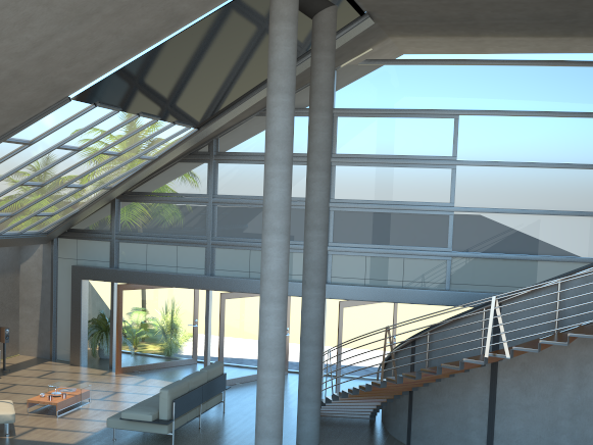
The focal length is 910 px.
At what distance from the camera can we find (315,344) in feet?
47.0

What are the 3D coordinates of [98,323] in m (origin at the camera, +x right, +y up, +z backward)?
(-4.68, -2.37, -21.17)

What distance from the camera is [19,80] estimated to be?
37.4 ft

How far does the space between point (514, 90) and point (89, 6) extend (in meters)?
9.77

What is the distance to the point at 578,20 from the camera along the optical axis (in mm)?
15773

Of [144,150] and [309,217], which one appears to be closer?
[309,217]

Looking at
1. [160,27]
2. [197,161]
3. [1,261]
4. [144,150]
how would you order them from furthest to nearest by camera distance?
[1,261], [197,161], [144,150], [160,27]

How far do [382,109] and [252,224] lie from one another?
3517mm

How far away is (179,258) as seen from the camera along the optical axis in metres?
19.4

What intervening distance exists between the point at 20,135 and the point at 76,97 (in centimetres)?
113

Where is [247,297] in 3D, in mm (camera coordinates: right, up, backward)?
(-1039, -1591, -19094)

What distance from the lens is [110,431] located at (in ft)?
48.3

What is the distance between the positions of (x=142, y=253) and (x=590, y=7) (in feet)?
33.8

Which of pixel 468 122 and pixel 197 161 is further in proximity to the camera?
pixel 197 161

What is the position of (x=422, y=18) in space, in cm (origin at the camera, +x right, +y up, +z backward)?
(217, 351, -1599)

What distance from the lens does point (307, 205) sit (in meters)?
14.3

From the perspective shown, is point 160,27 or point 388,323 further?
point 388,323

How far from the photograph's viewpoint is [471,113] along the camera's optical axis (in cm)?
1766

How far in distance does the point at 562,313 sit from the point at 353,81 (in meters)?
7.40

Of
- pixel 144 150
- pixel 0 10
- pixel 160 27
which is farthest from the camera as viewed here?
pixel 144 150

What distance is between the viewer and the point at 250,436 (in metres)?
14.8

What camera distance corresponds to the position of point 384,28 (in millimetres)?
16917

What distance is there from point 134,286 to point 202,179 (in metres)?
2.85
